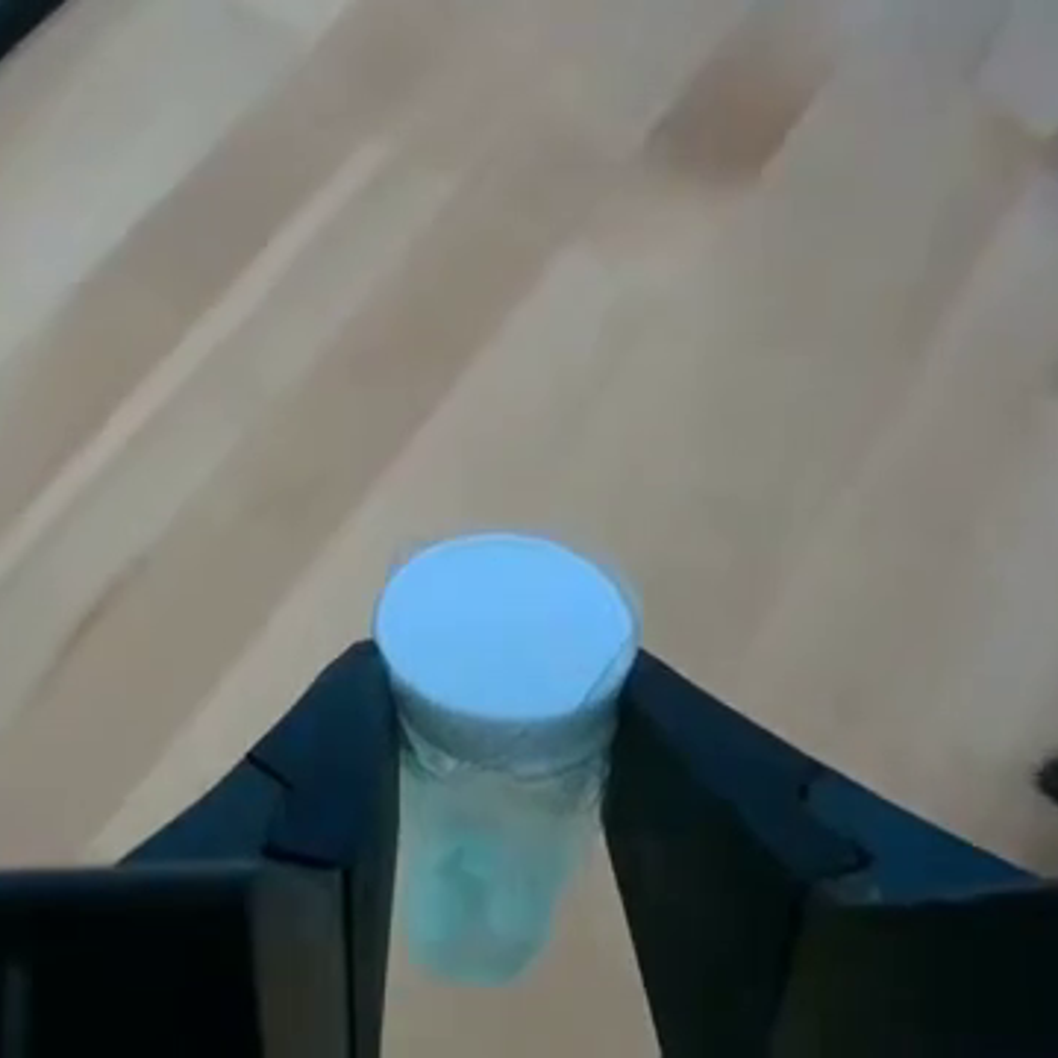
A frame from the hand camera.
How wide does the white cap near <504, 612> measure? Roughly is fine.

about 26 mm

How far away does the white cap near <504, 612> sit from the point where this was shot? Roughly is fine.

about 98 mm

